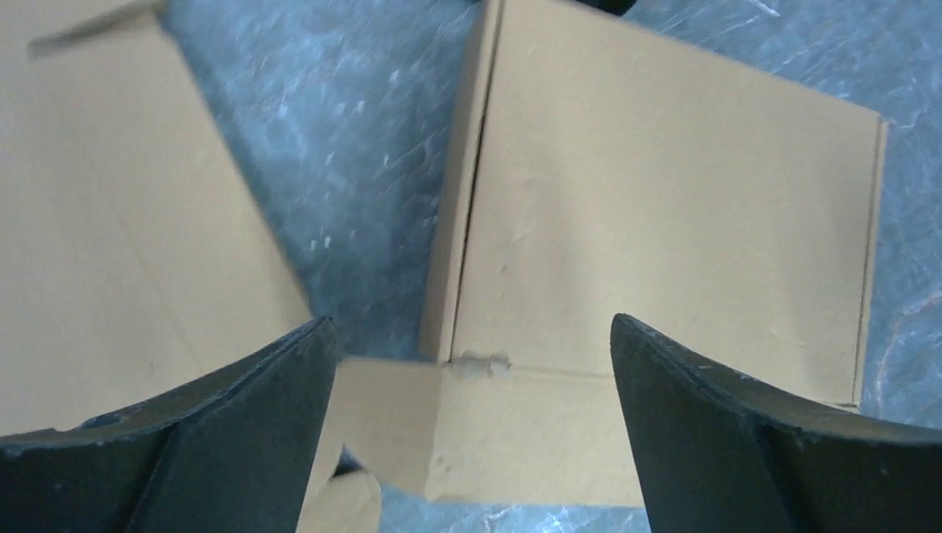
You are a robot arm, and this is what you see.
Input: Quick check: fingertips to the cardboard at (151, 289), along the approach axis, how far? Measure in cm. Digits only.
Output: 5.2
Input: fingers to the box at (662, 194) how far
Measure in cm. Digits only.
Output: 15.0
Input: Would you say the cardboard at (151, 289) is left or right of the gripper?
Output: left
